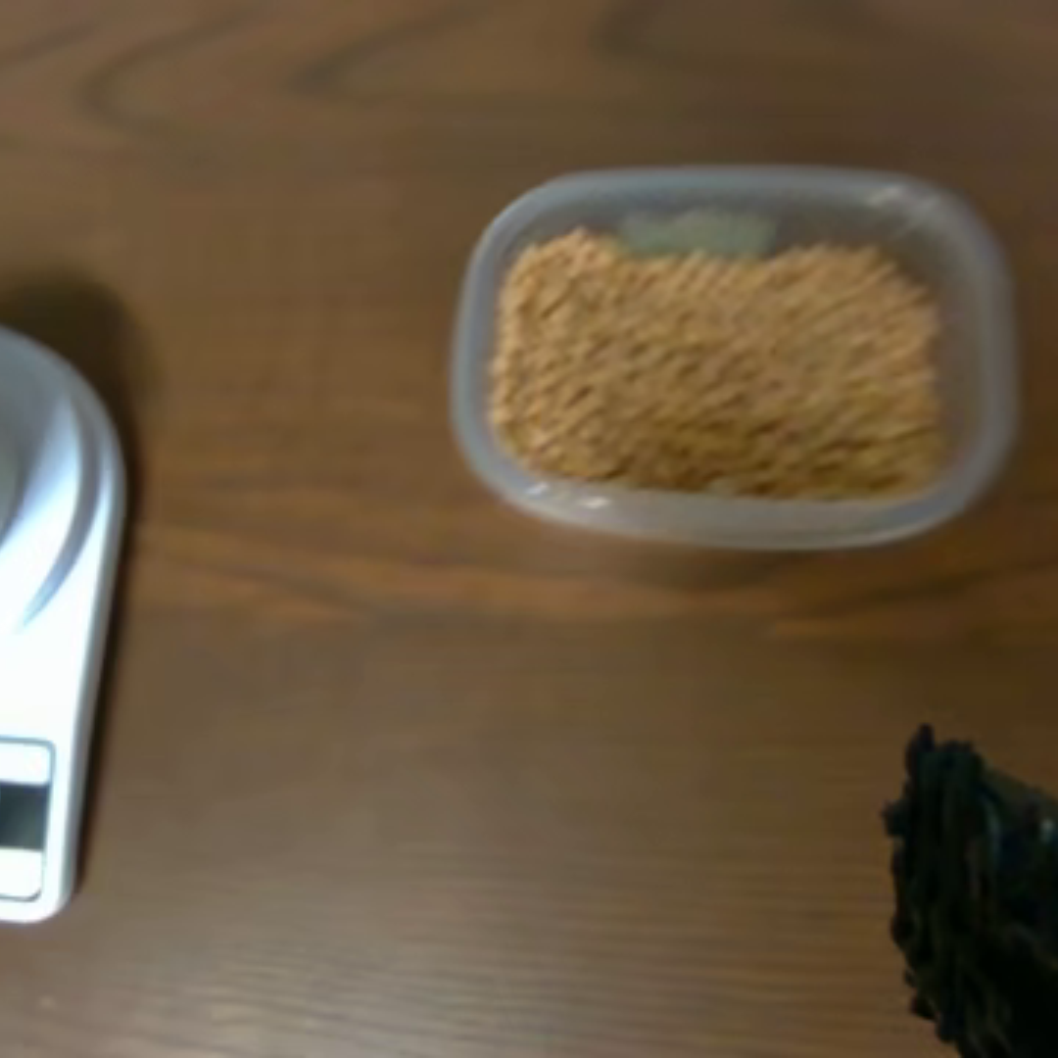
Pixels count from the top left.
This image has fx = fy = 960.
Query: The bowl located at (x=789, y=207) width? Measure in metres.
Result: 0.16 m.
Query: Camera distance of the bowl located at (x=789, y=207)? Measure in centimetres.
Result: 31 cm.
